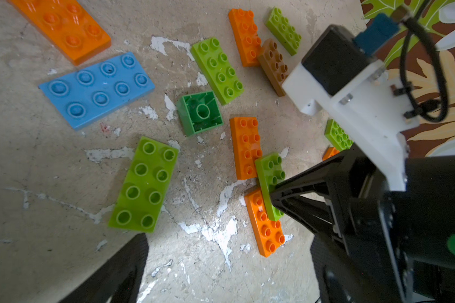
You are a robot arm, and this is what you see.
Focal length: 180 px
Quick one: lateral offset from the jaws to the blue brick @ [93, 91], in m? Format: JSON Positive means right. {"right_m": -0.098}
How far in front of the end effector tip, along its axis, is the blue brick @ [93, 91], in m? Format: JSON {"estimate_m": 0.068}
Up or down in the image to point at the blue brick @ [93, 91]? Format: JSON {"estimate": "up"}
